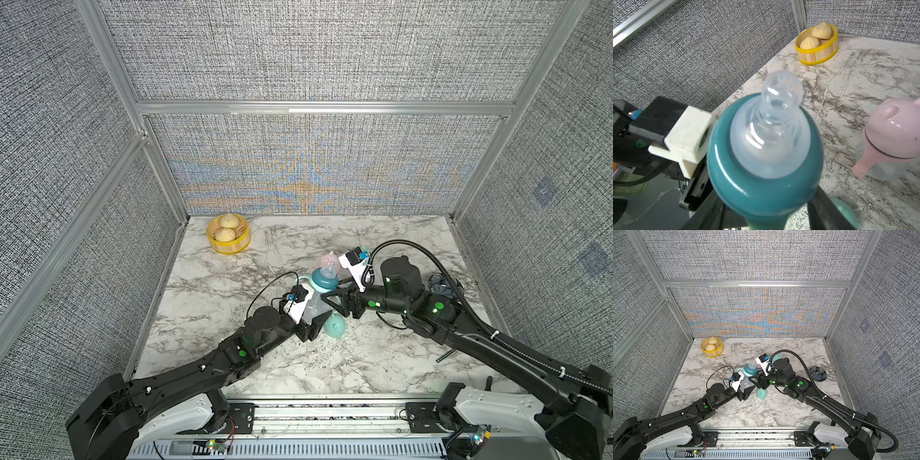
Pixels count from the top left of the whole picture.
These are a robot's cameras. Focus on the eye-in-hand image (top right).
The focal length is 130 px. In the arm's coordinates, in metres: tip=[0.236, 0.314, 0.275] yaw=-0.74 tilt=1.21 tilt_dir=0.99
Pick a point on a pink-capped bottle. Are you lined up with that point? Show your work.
Pink-capped bottle: pixel (901, 135)
Going straight down, the gripper lands at: (768, 184)
Gap right in the image ≈ 0.132 m
Gap up in the image ≈ 0.056 m
Image right, in the arm's axes = (cos(yaw), sin(yaw)) = (cos(-0.74), sin(-0.74)) = (0.738, -0.674)
Image up, in the arm's axes = (-sin(yaw), cos(yaw)) = (0.674, 0.738)
Move = gap right * image right + gap up * image up = 0.132 * (0.738, -0.674) + 0.056 * (0.674, 0.738) = (0.135, -0.048) m
Goal = tip + move = (0.236, 0.314) + (0.135, -0.048) = (0.371, 0.266) m
Distance to move = sqrt(0.135^2 + (-0.048)^2) = 0.143 m
Lined up (within 0.02 m)? 0.143 >= 0.02, so no
